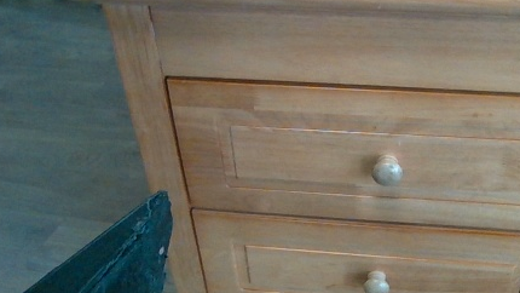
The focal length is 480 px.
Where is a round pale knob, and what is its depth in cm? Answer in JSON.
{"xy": [388, 173], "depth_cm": 39.2}
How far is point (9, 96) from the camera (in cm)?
113.9
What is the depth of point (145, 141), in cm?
42.3
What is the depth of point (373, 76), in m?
0.367
